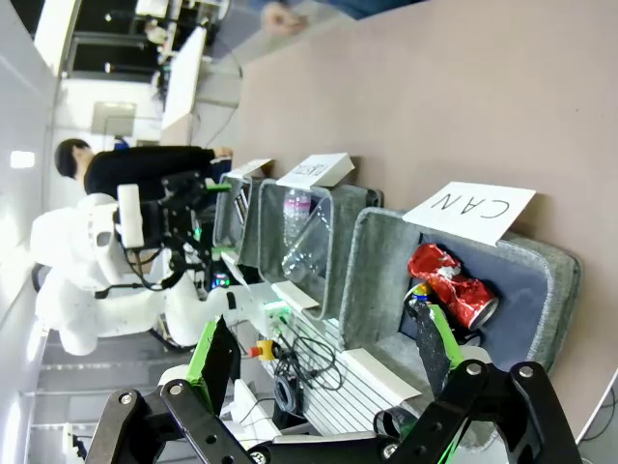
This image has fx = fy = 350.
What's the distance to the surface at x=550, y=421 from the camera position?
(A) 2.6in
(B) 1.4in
A
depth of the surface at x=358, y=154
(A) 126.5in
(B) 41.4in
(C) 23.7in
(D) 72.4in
C
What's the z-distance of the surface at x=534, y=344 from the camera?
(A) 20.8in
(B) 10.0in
B
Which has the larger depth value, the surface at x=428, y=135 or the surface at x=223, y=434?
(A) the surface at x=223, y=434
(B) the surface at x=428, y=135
B
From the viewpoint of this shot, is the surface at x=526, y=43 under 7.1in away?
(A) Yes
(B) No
B
